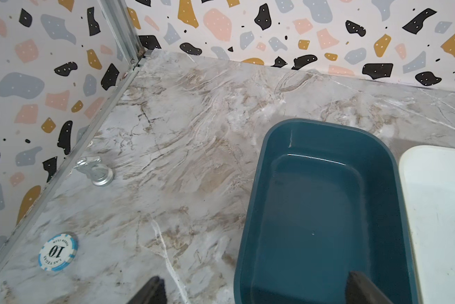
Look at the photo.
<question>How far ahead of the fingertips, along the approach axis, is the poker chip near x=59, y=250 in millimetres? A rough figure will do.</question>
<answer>140</answer>
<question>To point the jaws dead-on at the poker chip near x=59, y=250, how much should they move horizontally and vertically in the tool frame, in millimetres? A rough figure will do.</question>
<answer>left: 232, then down: 136</answer>
